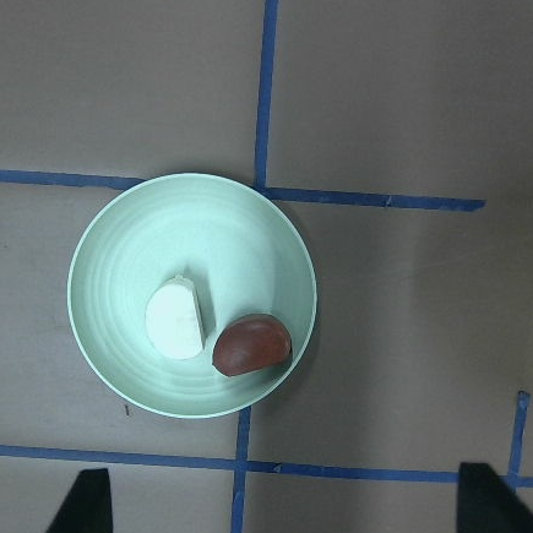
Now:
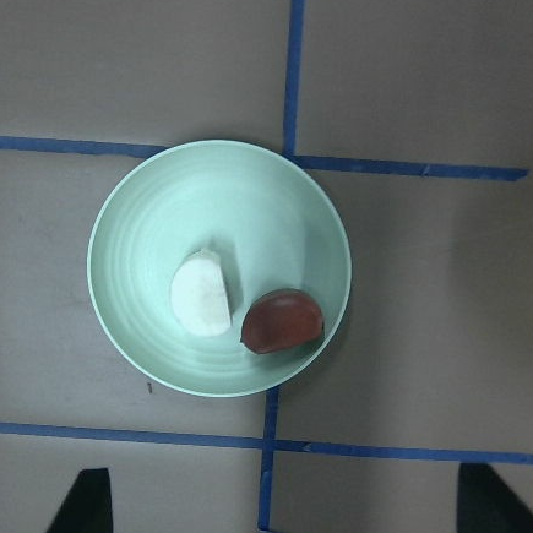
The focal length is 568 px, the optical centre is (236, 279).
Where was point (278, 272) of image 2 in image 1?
[249, 298]
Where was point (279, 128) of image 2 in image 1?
[251, 161]
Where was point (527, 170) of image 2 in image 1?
[484, 201]
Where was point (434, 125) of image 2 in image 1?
[394, 161]
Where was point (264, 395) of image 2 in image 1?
[235, 416]
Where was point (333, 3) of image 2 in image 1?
[299, 49]
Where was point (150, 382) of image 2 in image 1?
[126, 405]
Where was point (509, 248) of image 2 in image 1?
[467, 275]
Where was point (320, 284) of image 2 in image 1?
[289, 309]
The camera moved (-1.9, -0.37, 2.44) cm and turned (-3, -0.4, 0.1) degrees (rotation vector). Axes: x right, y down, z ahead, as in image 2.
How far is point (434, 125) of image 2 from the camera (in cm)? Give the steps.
Same point in image 1: (394, 161)
Lens distortion: small
Corrected for the turn = (394, 161) rotated by (3, 0.4, -0.1) degrees = (400, 129)
Disparity in x = 400 - 434 = -34 px
Pixels from centre = 400 - 236 = 164 px
Depth = (focal length × move right - pixels from centre × move ahead) / disparity = (568 × (-1.9) - 164 × 2.44) / (-34) = (-1079.2 - 400.16) / (-34) = -1479.36 / (-34) = 43.5 cm
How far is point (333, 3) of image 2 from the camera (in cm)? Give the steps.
Same point in image 1: (299, 49)
Lens distortion: small
Corrected for the turn = (299, 49) rotated by (3, 0.4, -0.1) degrees = (304, 13)
Disparity in x = 304 - 333 = -29 px
Pixels from centre = 304 - 236 = 68 px
Depth = (focal length × move right - pixels from centre × move ahead) / disparity = (568 × (-1.9) - 68 × 2.44) / (-29) = (-1079.2 - 165.92) / (-29) = -1245.12 / (-29) = 42.9 cm
